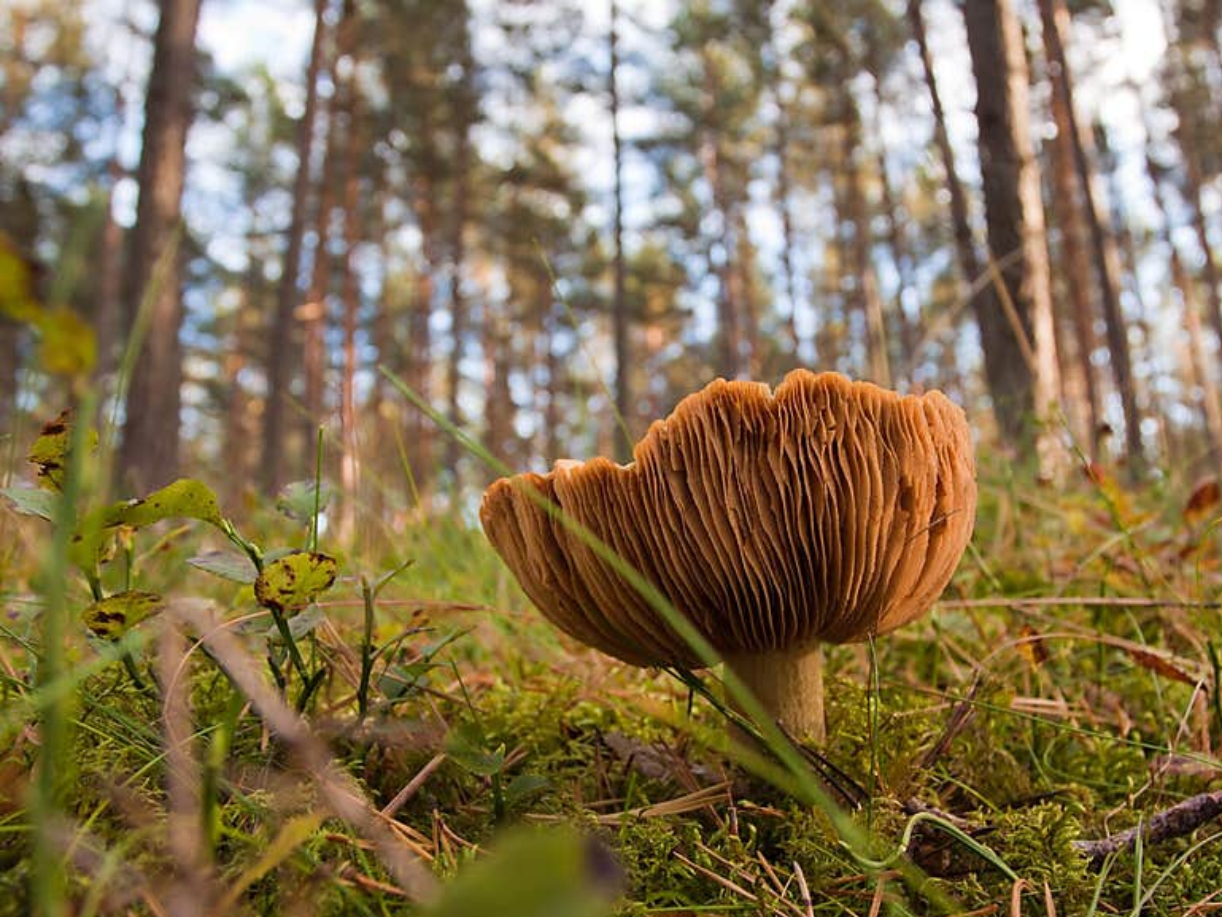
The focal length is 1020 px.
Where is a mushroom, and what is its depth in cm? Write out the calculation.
Pixel: (752, 528)
Opposite edges: (514, 571), (971, 495)
Size in the image = sqrt((971 - 514)^2 + (571 - 495)^2) = 463 px
Actual size: about 8.5 cm
Depth = focal length * actual size / size in the image = 1020 * 8.5 / 463 = 18.7 cm
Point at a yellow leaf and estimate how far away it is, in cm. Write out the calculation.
Pixel: (54, 450)
Opposite edges: (42, 485), (70, 410)
Size in the image = sqrt((70 - 42)^2 + (485 - 410)^2) = 80 px
Actual size: about 1.3 cm
Depth = focal length * actual size / size in the image = 1020 * 1.3 / 80 = 16.6 cm
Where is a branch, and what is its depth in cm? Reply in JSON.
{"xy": [1216, 809], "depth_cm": 17.5}
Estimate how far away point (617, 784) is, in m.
0.211
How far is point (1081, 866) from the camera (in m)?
0.165
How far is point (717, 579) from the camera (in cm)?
19.0
